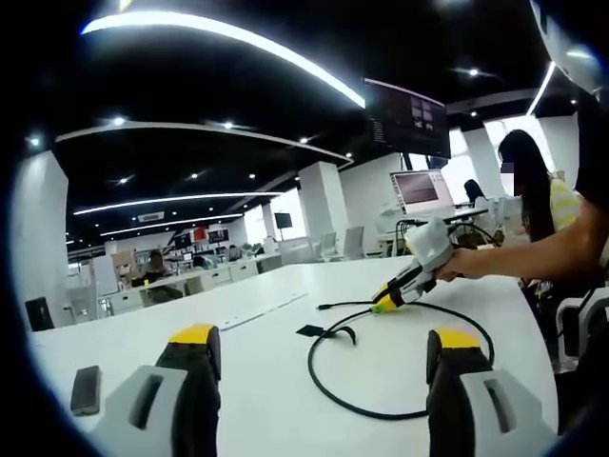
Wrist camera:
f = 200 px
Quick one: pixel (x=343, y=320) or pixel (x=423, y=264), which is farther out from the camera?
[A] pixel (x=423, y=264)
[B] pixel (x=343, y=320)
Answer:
B
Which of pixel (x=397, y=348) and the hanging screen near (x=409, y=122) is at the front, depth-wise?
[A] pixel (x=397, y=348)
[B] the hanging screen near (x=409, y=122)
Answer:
A
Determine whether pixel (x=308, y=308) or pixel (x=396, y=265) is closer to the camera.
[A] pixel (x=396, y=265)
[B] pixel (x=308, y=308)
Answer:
B
